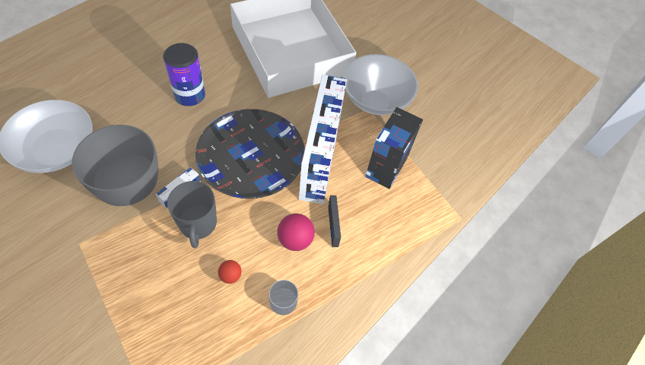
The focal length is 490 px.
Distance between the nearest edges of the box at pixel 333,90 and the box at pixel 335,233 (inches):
0.4
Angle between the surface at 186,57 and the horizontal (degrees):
0
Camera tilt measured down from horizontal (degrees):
59
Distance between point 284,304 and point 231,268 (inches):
4.3
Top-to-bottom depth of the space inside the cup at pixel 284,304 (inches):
1.5
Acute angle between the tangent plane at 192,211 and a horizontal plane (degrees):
1
